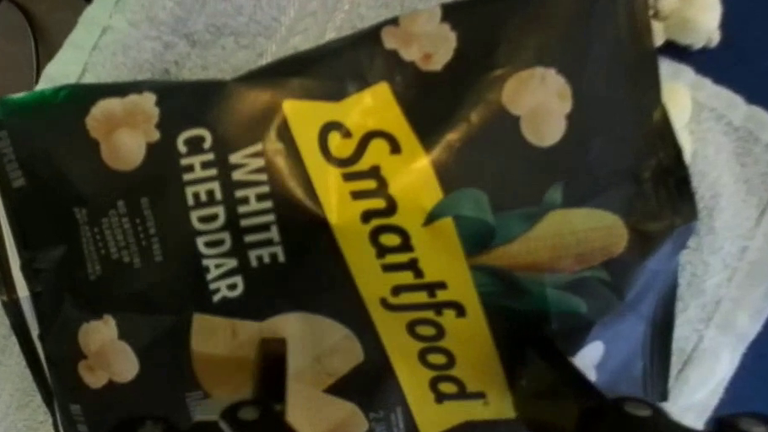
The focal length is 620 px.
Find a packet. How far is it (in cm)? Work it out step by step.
Pixel: (399, 201)
Opposite edges: (8, 314), (688, 175)
Size in pixels = sqrt((688 - 8)**2 + (314 - 175)**2) = 694 px
Physical size ~ 17.8 cm
Depth = focal length * physical size / size in pixels = 620 * 17.8 / 694 = 15.9 cm
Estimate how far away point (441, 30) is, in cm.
14.2
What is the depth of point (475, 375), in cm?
15.9
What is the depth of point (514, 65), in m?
0.140
